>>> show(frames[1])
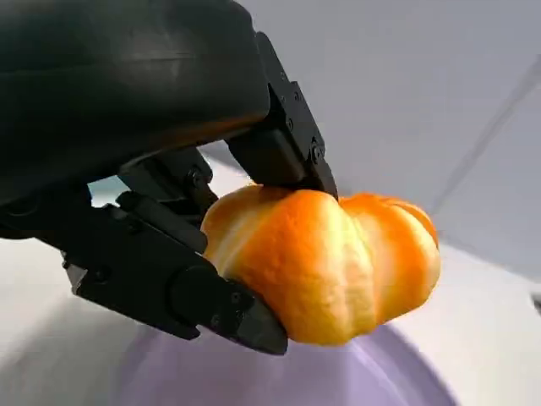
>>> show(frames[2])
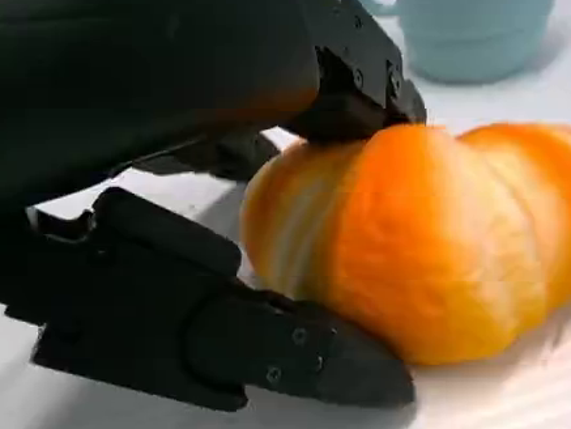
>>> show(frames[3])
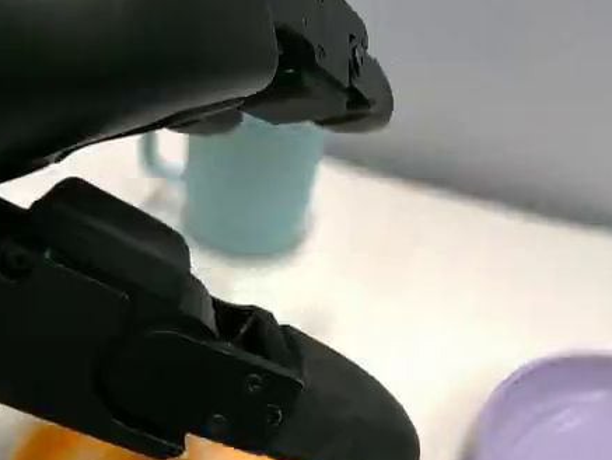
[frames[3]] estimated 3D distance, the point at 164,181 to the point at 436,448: 247 mm.
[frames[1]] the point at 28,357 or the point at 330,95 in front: The point at 28,357.
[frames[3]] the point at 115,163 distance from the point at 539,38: 321 mm.
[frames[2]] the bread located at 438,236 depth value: 104 mm.
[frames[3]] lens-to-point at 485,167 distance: 466 mm.
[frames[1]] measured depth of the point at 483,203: 426 mm.
